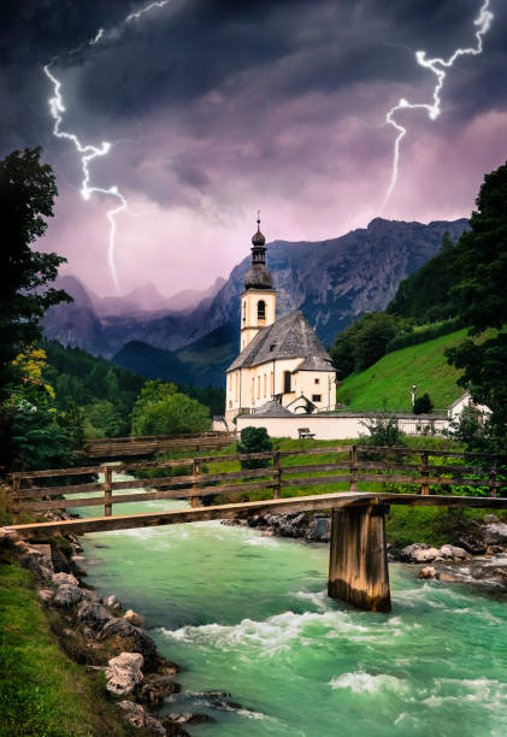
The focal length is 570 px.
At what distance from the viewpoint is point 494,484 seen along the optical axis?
711 inches

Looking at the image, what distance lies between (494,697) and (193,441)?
46.0 metres

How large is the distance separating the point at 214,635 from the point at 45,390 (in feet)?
68.9

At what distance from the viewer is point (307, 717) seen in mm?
9719

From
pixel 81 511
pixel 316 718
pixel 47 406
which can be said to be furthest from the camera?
pixel 81 511

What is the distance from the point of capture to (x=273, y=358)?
74.6 metres

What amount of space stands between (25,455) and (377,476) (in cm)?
1560

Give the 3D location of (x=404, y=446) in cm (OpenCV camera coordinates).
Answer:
(894, 462, 3412)

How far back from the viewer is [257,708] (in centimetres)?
990

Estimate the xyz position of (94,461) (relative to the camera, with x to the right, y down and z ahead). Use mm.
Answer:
(-16676, 9791, 60250)

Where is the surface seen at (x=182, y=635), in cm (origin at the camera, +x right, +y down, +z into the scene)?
(-167, 627, 1349)

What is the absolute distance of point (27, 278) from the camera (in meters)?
21.9

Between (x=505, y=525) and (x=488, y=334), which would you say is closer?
(x=505, y=525)

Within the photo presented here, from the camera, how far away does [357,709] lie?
10062mm

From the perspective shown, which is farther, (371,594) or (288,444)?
(288,444)

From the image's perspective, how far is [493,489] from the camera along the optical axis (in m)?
18.1

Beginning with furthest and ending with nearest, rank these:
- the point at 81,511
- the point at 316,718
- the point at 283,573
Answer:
the point at 81,511 → the point at 283,573 → the point at 316,718

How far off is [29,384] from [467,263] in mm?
21862

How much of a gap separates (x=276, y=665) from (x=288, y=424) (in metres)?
39.6

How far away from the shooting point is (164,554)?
23.1 metres

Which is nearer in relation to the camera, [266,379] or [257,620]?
[257,620]

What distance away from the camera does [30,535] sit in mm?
13031

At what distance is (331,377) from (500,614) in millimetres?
55795
